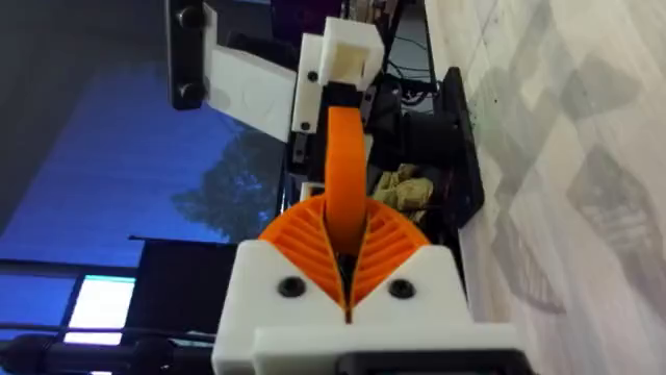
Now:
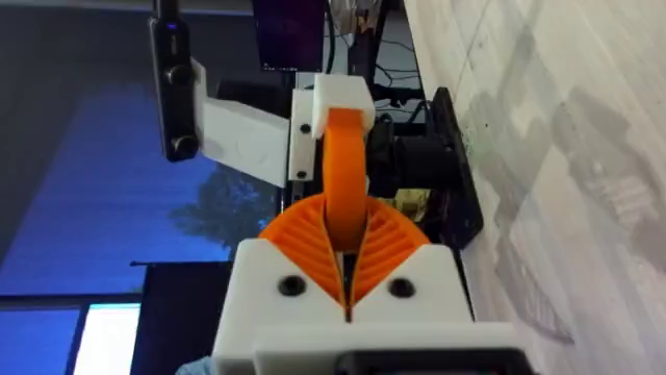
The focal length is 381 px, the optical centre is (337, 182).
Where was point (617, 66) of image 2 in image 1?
[636, 26]
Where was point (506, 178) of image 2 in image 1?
[510, 153]
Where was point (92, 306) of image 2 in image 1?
[87, 277]
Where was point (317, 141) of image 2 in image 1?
[322, 91]
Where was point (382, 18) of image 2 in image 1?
[399, 10]
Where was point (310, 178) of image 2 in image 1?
[313, 131]
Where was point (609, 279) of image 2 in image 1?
[608, 245]
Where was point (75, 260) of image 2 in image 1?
[75, 231]
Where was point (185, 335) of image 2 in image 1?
[177, 312]
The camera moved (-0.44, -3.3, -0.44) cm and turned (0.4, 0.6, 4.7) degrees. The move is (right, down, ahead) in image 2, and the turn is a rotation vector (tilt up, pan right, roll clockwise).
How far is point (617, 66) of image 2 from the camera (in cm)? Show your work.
In image 1: (636, 26)
Lens distortion: small
Corrected for the turn = (636, 26) rotated by (-0.4, -0.6, -4.7) degrees = (615, 7)
Shift in y = 7 - 66 = -59 px
Pixels from centre = 7 - 182 = -175 px
Depth = (focal length · move down - pixels from centre · move ahead) / shift = (381 · (-3.3) - (-175) · (-0.44)) / (-59) = (-1257.3 - 77) / (-59) = -1334.3 / (-59) = 22.6 cm
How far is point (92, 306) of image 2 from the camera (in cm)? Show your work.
In image 1: (87, 277)
Lens distortion: small
Corrected for the turn = (87, 277) rotated by (-0.4, -0.6, -4.7) degrees = (90, 301)
Shift in y = 301 - 306 = -5 px, too small to triangulate
Depth by eye ≈ 218.2 cm
